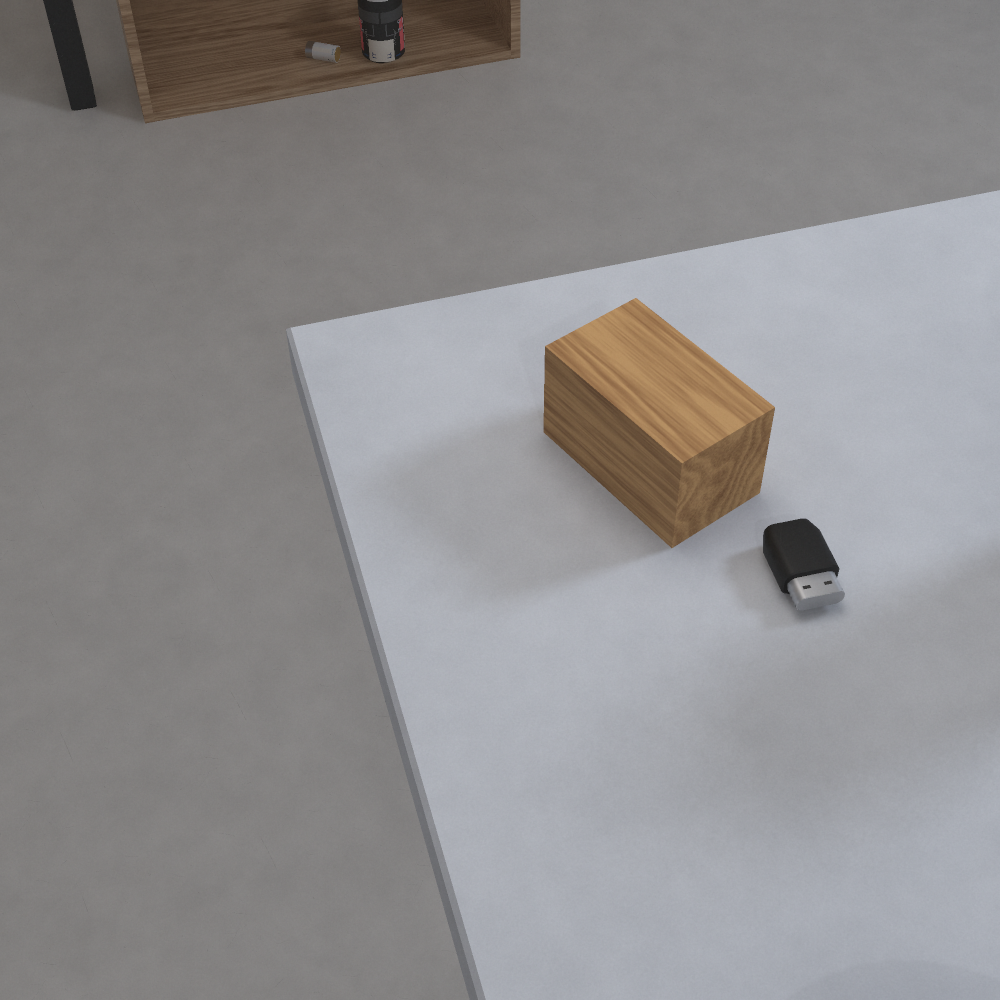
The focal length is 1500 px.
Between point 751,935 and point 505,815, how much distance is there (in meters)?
0.084

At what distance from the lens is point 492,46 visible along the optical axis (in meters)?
2.383

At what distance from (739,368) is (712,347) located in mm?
16

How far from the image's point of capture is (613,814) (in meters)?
0.477

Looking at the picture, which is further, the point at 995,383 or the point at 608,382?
the point at 995,383

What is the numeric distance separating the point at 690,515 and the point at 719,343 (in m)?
0.109

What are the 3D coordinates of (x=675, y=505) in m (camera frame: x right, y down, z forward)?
(0.062, 0.002, 0.533)

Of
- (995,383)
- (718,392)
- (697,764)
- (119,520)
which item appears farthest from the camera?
(119,520)

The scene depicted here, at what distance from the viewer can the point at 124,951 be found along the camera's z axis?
54.66 inches

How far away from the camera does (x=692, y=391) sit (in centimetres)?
53.9

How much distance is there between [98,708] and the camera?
5.145 ft

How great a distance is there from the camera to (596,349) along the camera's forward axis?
1.820 feet

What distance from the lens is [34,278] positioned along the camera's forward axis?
2.035m

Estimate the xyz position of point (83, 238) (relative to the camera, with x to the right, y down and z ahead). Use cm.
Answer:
(-58.1, -36.5, 209.2)

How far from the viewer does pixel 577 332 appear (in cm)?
56.1

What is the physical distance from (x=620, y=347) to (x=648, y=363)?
0.043 ft

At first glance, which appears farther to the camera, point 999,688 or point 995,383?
point 995,383

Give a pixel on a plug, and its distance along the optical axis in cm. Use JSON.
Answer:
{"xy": [802, 563], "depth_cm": 52.9}
